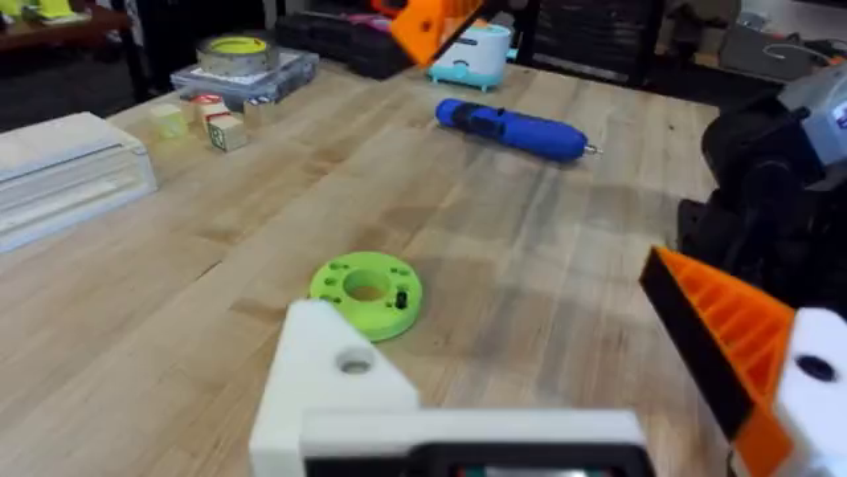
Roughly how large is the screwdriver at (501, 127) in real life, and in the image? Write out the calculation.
Physical size ≈ 22.8 cm
Endpoints: (436, 111), (599, 152)
Apparent size = √((599 - 436)² + (152 - 111)²) = 168 px
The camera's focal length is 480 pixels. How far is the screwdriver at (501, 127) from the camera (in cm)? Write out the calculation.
Depth = focal length × physical size / apparent size = 480 × 22.8 / 168 = 65.1 cm
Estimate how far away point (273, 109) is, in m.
0.634
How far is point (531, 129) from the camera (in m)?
0.610
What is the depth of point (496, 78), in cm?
79.0
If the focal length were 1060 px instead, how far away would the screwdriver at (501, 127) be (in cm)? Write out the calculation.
Depth = focal length × physical size / apparent size = 1060 × 22.8 / 168 = 143.9 cm
